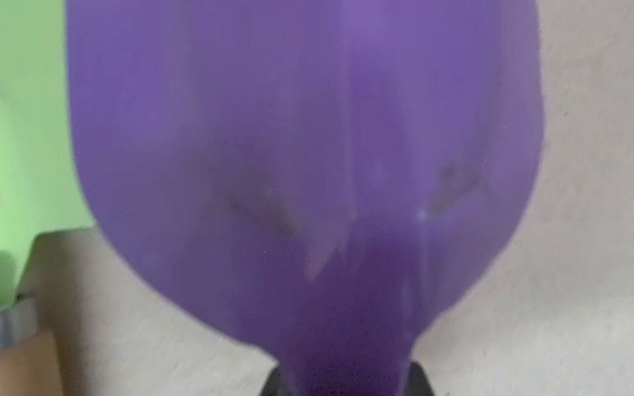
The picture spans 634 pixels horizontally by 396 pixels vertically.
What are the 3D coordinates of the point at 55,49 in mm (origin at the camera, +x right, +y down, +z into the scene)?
(-64, -34, 125)

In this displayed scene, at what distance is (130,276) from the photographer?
0.445 ft

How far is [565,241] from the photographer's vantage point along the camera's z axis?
127 millimetres

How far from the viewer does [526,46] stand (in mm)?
122

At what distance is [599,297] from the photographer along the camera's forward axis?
12.7cm

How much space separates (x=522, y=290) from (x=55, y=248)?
11.8 centimetres

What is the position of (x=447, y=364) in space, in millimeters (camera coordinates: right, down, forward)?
(32, 37, 131)

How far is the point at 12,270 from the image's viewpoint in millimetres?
121

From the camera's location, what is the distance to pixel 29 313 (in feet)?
0.401

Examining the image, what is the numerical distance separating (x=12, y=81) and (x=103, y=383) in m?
0.072

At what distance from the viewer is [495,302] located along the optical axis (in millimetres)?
129

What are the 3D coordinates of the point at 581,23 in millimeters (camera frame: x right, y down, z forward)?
(68, -42, 122)

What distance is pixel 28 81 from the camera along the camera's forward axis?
12.2cm

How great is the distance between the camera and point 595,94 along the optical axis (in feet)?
0.405

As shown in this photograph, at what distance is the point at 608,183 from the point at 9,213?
0.142 meters
